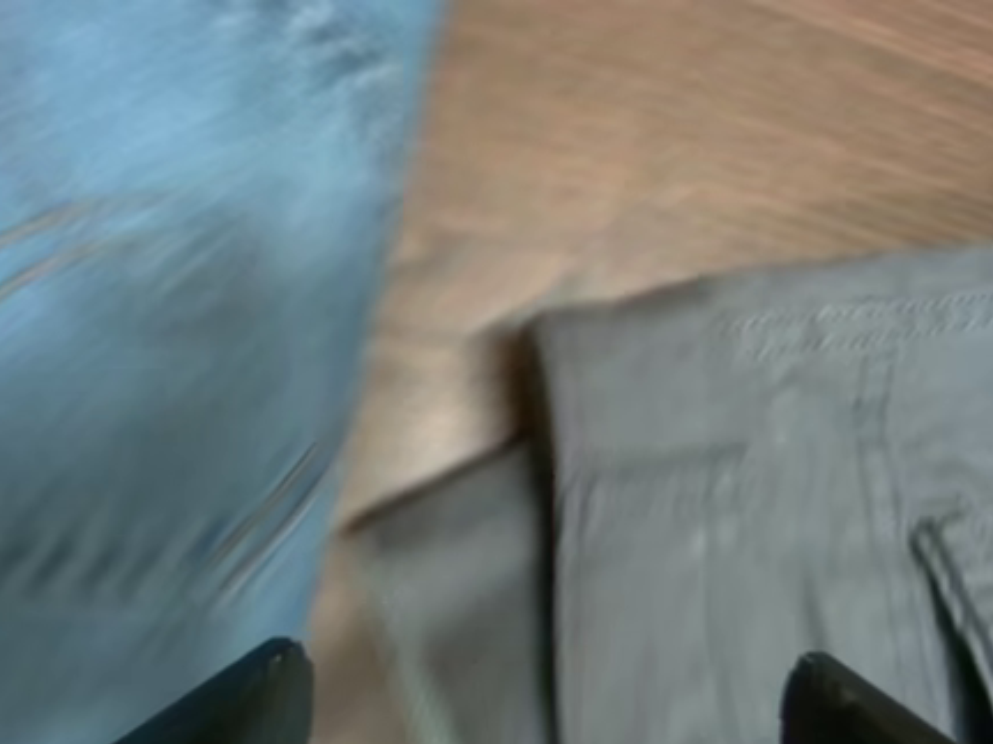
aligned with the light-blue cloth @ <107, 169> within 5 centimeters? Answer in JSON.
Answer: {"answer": false}
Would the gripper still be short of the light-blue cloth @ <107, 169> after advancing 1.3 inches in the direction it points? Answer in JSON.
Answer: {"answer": true}
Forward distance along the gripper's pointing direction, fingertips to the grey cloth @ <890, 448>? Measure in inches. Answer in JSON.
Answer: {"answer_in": 4.3}
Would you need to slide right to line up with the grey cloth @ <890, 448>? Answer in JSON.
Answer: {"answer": true}
